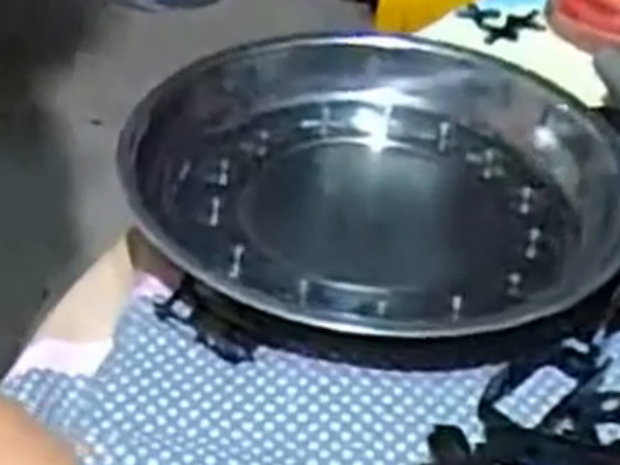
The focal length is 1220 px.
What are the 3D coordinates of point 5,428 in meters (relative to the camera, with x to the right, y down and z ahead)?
(-0.078, 0.050, 0.305)

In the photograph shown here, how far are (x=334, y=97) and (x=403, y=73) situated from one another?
0.03m

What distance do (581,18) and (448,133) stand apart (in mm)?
139

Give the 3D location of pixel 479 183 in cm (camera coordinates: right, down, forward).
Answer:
(6.7, -2.0, 50.3)

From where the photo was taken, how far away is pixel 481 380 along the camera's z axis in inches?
16.01

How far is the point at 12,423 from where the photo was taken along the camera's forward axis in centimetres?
30.6

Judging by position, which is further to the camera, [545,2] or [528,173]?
[545,2]

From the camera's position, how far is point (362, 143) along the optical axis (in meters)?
0.52

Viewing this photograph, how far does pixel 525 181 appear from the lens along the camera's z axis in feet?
1.63

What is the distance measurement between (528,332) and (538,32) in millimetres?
234

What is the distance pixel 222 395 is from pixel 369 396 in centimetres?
4.9

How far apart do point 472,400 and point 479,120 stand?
0.483 ft

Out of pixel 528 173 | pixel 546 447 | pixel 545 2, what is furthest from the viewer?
pixel 545 2

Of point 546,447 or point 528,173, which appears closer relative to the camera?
point 546,447

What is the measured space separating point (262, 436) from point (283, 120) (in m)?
0.17

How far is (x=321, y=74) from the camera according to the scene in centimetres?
53.6

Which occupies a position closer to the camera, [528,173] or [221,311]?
[221,311]

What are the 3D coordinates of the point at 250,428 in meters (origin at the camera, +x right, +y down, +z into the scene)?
(-0.020, 0.065, 0.405)

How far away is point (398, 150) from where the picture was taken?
521mm

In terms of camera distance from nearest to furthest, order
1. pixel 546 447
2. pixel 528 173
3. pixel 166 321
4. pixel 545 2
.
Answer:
1. pixel 546 447
2. pixel 166 321
3. pixel 528 173
4. pixel 545 2

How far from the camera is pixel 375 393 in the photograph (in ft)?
1.31

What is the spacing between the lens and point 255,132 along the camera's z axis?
1.727ft

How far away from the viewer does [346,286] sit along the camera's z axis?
0.44 m
